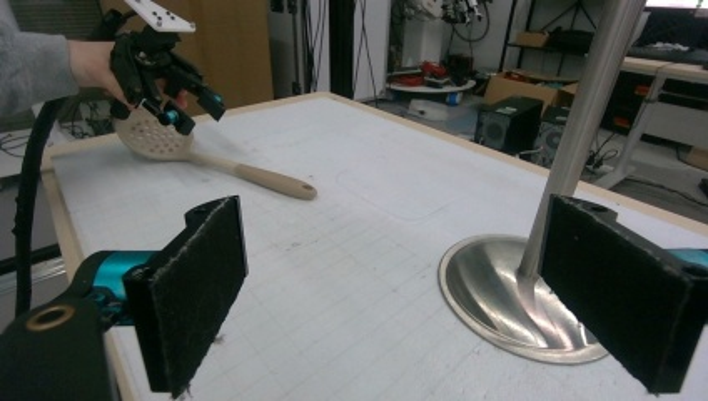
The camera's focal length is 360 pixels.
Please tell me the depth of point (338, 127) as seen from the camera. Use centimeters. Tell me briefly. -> Looking through the camera, point (338, 127) is about 64.7 cm away.
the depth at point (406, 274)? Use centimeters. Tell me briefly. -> Measured from the camera, point (406, 274) is 32.4 cm away.
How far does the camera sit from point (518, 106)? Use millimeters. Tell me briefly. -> The camera sees point (518, 106) at a depth of 1775 mm.
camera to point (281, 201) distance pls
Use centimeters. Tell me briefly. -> From the lens, point (281, 201) is about 42.9 cm away.
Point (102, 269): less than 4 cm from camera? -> nope
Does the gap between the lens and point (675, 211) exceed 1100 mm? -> yep
